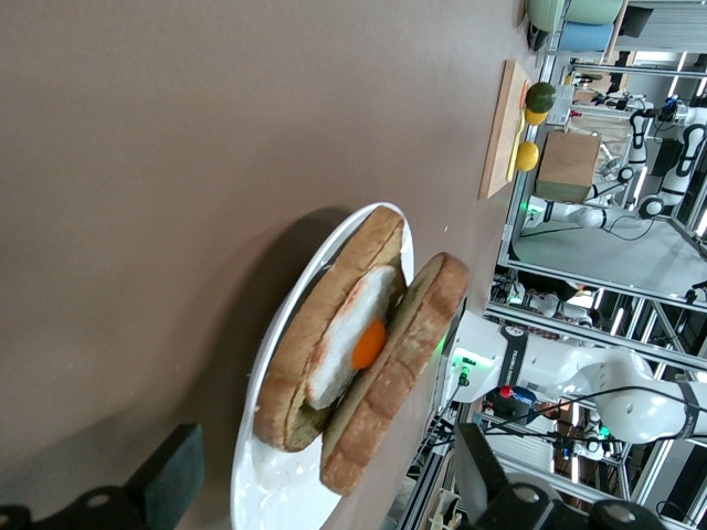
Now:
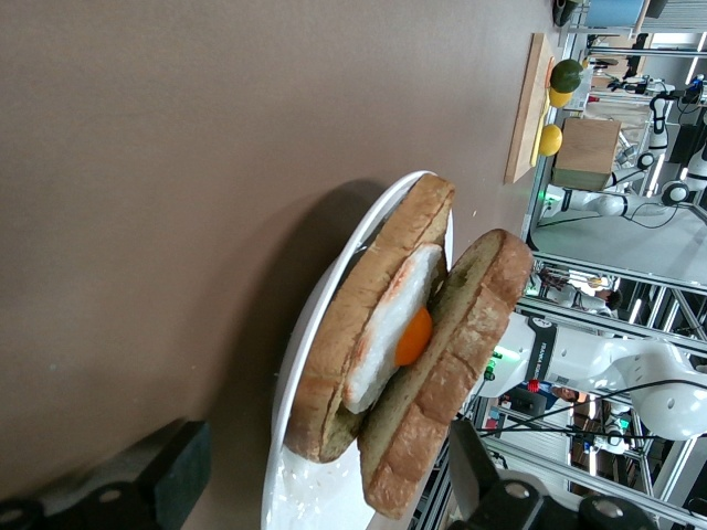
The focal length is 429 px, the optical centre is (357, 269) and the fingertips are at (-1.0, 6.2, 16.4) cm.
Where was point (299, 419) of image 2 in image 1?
[266, 412]
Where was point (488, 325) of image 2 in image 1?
[426, 335]
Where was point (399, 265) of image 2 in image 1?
[354, 284]
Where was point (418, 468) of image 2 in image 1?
[365, 454]
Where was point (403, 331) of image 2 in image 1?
[358, 340]
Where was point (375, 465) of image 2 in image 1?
[329, 452]
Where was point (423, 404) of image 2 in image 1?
[371, 401]
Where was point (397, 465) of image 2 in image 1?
[347, 451]
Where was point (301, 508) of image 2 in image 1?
[268, 495]
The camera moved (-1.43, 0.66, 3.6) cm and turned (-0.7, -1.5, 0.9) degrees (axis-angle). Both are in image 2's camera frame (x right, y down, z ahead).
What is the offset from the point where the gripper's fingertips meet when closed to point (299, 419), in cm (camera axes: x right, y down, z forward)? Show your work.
Match in image 1: (266, 412)
Lens distortion: small
Without the rotation = (266, 412) rotated by (0.7, 1.5, -0.9) degrees = (280, 407)
Parallax in x = 280 - 299 = -19 px
Pixels from centre = 280 - 357 = -77 px
Depth = (focal length · move right - pixels from centre · move ahead) / parallax = (429 · (-1.43) - (-77) · 3.6) / (-19) = (-613.47 - (-277.2)) / (-19) = -336.27 / (-19) = 17.7 cm
Right of the camera = (x - centre x) · depth / focal length = (299 - 357) · 17.7 / 429 = -2.4 cm
Down from the camera = (y - centre y) · depth / focal length = (419 - 269) · 17.7 / 429 = 6.2 cm
Offset = (right, down, depth) - fingertips = (-2.4, 6.2, 17.7) - (-1.0, 6.2, 16.4) = (-1.4, 0.0, 1.3) cm
Would closing now pinch that exact spot? maybe
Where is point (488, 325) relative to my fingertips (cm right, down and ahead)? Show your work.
Match in image 1: (426, 335)
Lens distortion: small
Without the rotation = (426, 335) rotated by (0.7, 1.5, -0.9) degrees = (438, 329)
Parallax in x = 438 - 488 = -50 px
Pixels from centre = 438 - 357 = 81 px
Depth = (focal length · move right - pixels from centre · move ahead) / parallax = (429 · (-1.43) - 81 · 3.6) / (-50) = (-613.47 - 291.6) / (-50) = -905.07 / (-50) = 18.1 cm
Right of the camera = (x - centre x) · depth / focal length = (488 - 357) · 18.1 / 429 = 5.5 cm
Down from the camera = (y - centre y) · depth / focal length = (325 - 269) · 18.1 / 429 = 2.4 cm
Offset = (right, down, depth) - fingertips = (5.5, 2.4, 18.1) - (-1.0, 6.2, 16.4) = (6.5, -3.8, 1.7) cm
Would closing now pinch that exact spot? no
